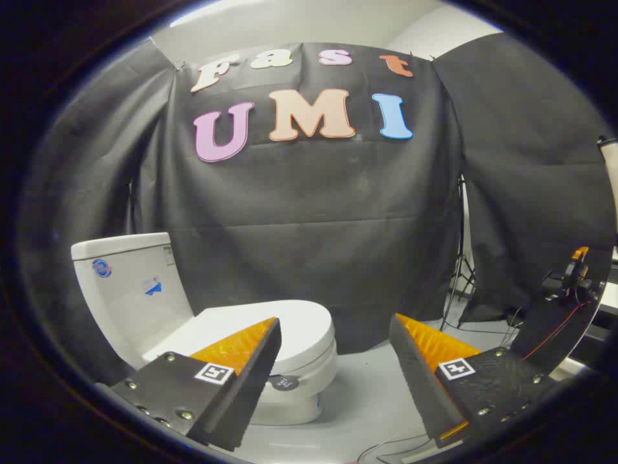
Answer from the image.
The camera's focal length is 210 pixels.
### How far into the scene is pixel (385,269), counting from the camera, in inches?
32.0

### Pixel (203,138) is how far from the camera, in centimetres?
84.6

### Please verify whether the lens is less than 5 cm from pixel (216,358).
no

